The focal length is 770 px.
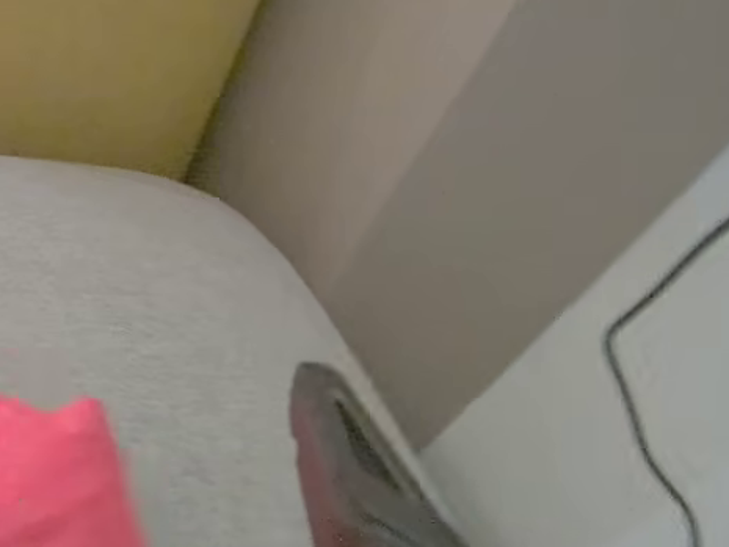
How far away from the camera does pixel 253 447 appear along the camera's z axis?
12.37 inches

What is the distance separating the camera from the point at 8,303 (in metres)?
0.30

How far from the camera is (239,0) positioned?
1.492 ft

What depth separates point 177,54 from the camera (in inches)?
18.05

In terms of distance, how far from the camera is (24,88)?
422mm

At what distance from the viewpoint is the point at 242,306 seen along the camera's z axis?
0.38 m

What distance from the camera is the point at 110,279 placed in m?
0.35
